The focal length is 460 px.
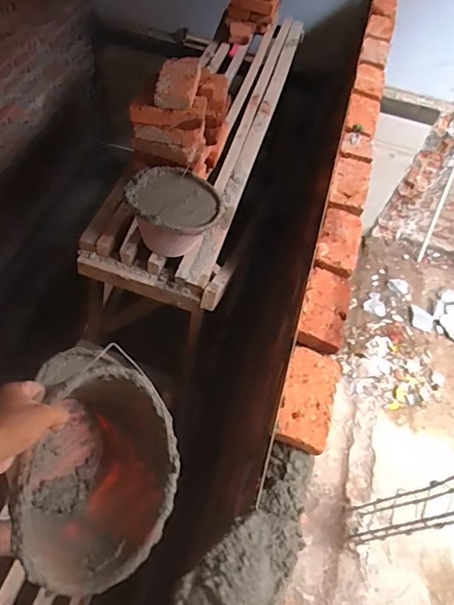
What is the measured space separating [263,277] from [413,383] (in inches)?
44.88

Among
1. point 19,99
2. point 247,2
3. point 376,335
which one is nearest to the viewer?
point 247,2

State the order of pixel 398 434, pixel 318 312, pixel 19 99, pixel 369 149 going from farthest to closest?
1. pixel 398 434
2. pixel 19 99
3. pixel 369 149
4. pixel 318 312

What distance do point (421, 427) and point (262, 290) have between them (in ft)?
3.87

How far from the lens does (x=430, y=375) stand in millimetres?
2728

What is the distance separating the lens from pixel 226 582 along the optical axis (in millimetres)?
500

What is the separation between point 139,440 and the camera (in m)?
0.72

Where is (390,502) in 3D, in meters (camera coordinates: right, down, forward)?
(0.641, 0.783, 2.021)

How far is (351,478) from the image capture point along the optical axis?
240.3 cm

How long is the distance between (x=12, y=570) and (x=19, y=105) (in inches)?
74.01

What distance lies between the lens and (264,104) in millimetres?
1659

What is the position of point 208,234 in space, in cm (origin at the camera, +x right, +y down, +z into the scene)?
(-5.6, -20.4, 130.8)

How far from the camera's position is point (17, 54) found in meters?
1.85

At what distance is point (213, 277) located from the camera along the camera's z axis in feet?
4.25

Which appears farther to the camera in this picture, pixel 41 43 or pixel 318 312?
pixel 41 43

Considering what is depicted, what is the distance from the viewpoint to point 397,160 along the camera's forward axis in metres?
2.66

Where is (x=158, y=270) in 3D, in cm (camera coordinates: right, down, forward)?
(-19.1, -9.3, 123.6)

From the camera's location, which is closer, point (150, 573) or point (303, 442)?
point (303, 442)

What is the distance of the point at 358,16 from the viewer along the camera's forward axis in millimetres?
2116

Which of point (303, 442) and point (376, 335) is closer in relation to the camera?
point (303, 442)

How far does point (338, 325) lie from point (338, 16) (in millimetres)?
1861

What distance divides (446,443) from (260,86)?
198.1cm

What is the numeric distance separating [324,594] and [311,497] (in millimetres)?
365
